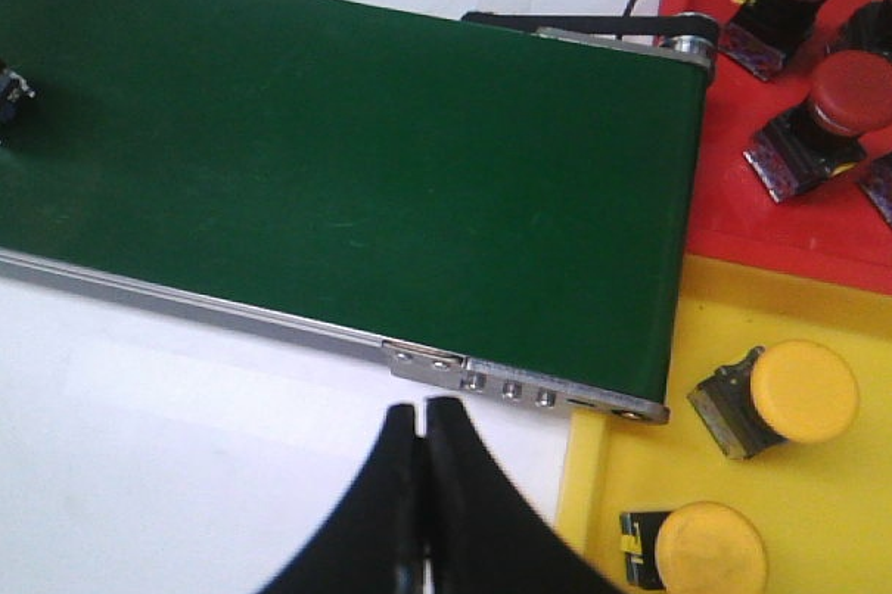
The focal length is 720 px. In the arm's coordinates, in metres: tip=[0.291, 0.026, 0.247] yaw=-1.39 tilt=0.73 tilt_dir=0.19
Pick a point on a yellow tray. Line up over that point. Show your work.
Yellow tray: pixel (836, 308)
Where the gripper would land: (441, 509)
Error right in the image: about 0.185 m
Error up in the image: about 0.087 m
Image right, in the arm's axes = (cos(yaw), sin(yaw)) = (cos(-1.39), sin(-1.39)) = (0.180, -0.984)
Image up, in the arm's axes = (-sin(yaw), cos(yaw)) = (0.984, 0.180)
Move = error right * image right + error up * image up = 0.185 * (0.180, -0.984) + 0.087 * (0.984, 0.180) = (0.119, -0.166) m
New position = tip + move = (0.291, 0.026) + (0.119, -0.166) = (0.410, -0.140) m
Length of the move = sqrt(0.119^2 + (-0.166)^2) = 0.204 m
Lined up already (within 0.02 m)? 0.204 >= 0.02, so no
